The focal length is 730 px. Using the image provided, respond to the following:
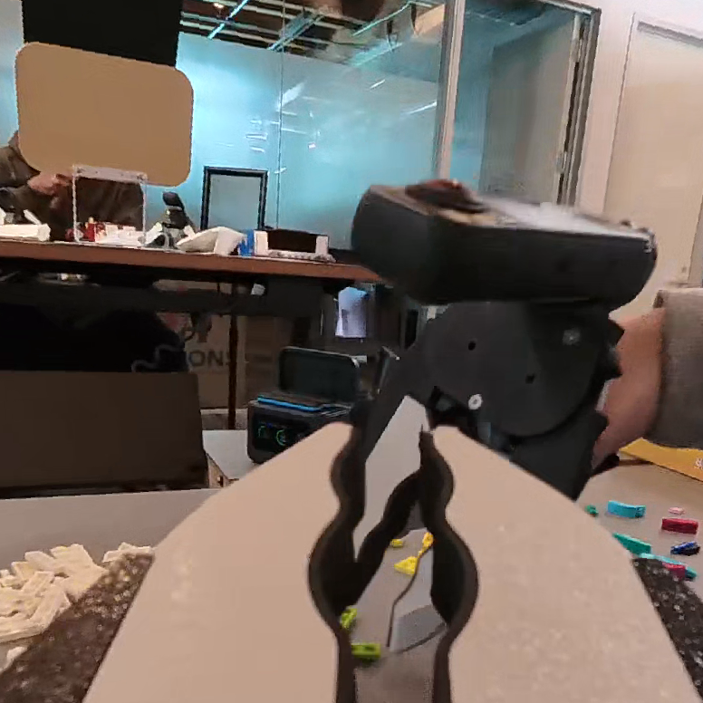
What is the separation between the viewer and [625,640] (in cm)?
7.6

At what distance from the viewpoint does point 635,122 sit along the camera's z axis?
4.904 meters

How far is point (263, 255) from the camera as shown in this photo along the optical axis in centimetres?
215.2

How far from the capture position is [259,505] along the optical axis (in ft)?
0.336

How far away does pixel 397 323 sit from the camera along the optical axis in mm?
2256
